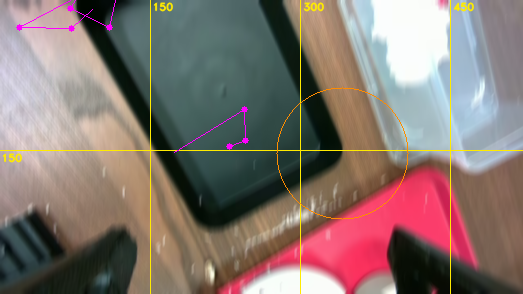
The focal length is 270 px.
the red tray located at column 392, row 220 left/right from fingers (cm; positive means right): 19
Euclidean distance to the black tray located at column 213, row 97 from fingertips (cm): 24
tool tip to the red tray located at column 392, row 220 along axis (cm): 23
